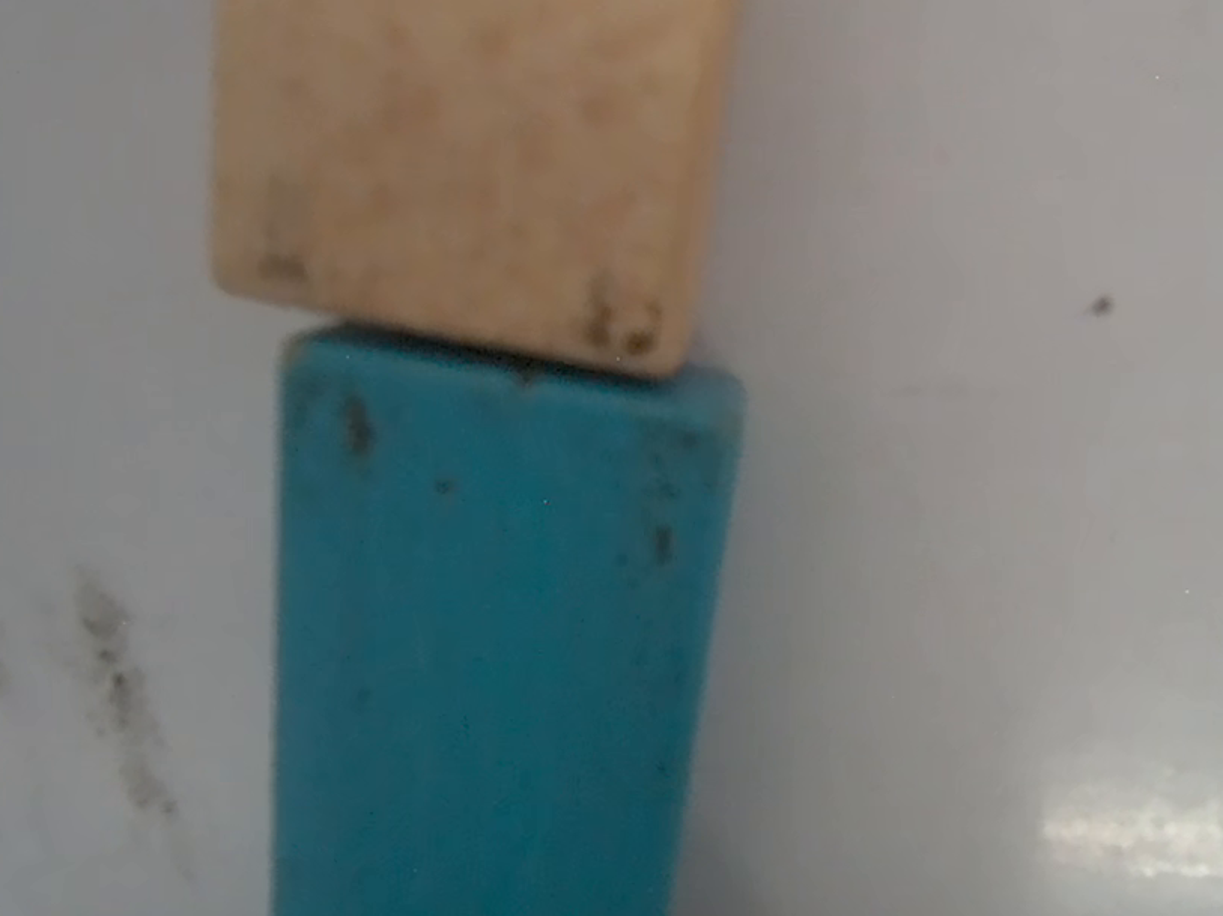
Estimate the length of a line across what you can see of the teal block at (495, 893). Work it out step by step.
True span ≈ 2.9 cm
Edges: (276, 868), (666, 914)
Span in the image = sqrt((666 - 276)^2 + (914 - 868)^2) = 393 px
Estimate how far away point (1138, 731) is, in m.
0.085
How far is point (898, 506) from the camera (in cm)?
7.9
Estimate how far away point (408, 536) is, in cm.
6.7
